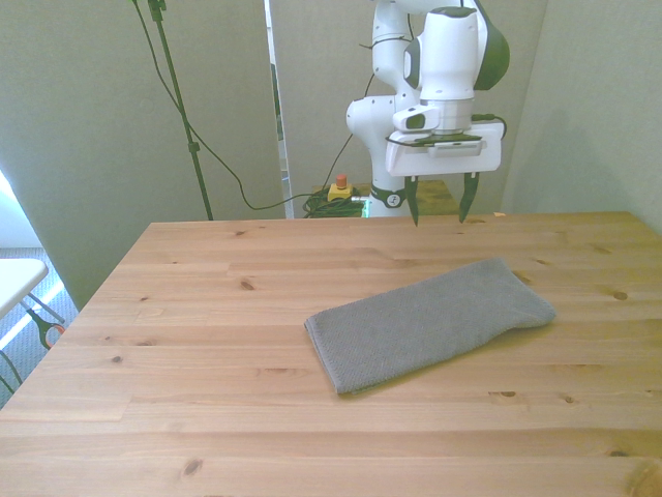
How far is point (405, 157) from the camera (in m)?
0.688
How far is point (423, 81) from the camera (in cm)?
64.7
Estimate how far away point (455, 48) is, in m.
0.593
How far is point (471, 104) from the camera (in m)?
0.641
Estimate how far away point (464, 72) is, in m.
0.610
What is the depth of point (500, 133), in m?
0.676
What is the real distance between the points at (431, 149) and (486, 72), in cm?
16.3
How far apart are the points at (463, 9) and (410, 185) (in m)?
0.277
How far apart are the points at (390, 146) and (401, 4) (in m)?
0.350
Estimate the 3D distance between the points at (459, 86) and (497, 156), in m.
0.146
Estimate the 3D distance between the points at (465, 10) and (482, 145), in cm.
20.7
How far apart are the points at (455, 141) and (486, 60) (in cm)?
14.5
